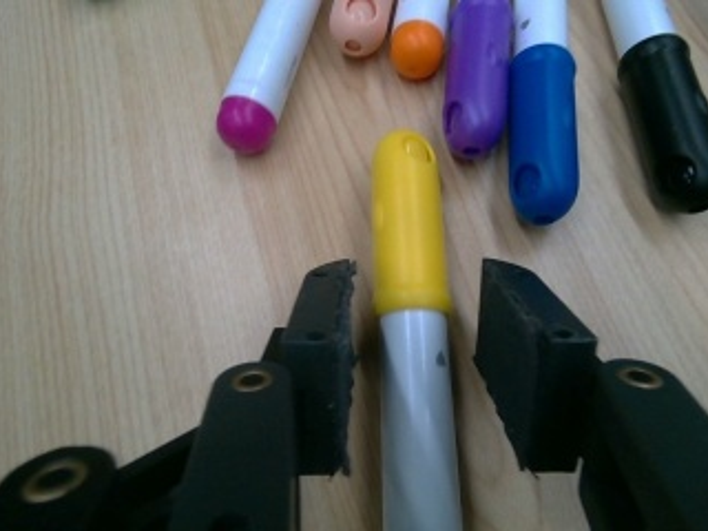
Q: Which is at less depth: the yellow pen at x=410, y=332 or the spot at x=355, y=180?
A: yellow pen at x=410, y=332
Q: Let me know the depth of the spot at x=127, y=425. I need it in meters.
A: 0.108
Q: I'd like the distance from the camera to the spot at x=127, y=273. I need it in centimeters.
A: 12.2
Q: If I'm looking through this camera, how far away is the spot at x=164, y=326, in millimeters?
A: 116
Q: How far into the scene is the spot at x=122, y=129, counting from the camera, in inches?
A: 5.4
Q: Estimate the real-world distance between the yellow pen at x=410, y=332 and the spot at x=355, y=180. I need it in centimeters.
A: 4.8
